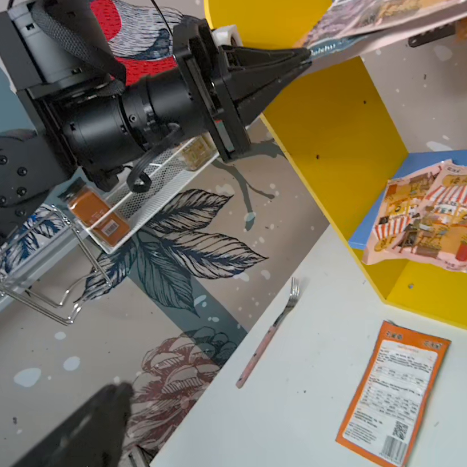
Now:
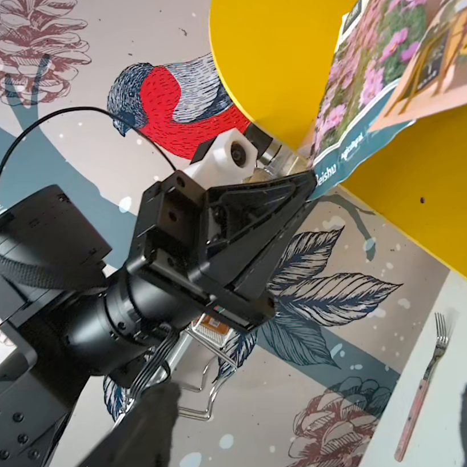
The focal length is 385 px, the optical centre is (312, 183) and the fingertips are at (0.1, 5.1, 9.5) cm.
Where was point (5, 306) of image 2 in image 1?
[22, 79]
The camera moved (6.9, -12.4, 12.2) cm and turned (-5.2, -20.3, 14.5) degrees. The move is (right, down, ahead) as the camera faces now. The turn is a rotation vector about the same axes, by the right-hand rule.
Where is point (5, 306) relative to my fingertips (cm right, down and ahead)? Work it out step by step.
Same point in image 1: (22, 79)
Lens distortion: small, but non-square pixels can throw off triangulation
Depth ≈ 24.8 cm
Right of the camera ≈ -19.8 cm
Down from the camera ≈ 7.4 cm
From the fingertips = (right, down, depth) − fingertips = (-19.8, 7.4, 24.8) − (0.1, 5.1, 9.5) = (-19.9, 2.3, 15.3) cm
Is that point where the fingertips would close? no
